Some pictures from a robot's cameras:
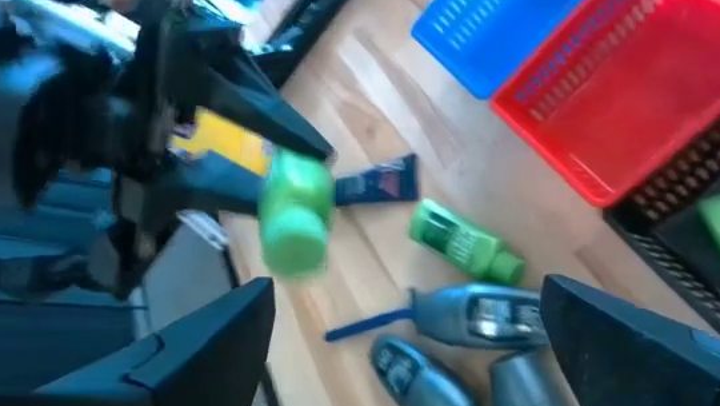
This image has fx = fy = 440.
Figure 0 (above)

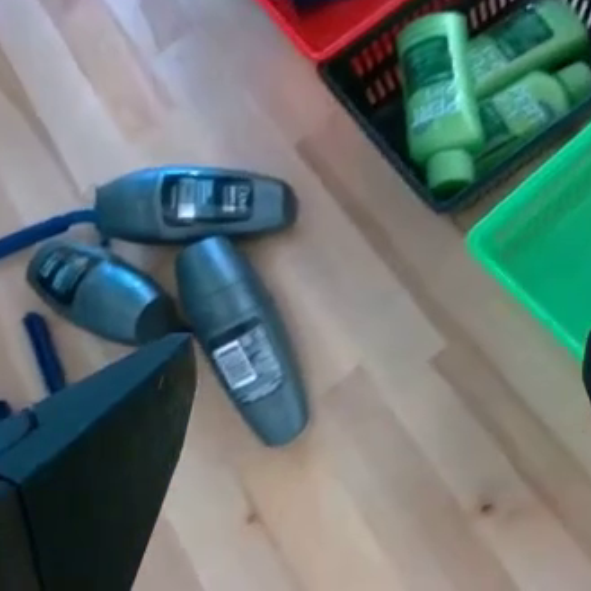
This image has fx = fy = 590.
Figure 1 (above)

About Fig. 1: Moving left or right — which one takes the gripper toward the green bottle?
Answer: Right.
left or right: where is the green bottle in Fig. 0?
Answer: Right.
